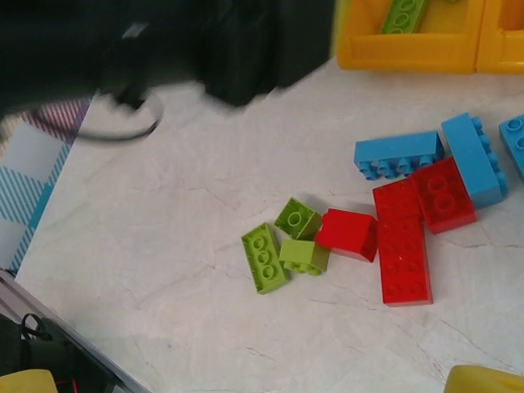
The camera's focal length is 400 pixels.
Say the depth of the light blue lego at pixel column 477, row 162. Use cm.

27.2 centimetres

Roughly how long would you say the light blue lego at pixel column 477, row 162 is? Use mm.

69 millimetres

